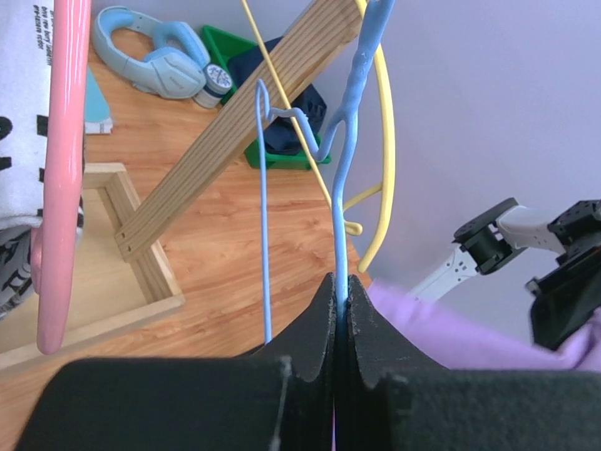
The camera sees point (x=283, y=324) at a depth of 762 millimeters.
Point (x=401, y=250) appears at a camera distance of 1003 millimeters.
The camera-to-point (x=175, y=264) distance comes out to 676 millimeters.
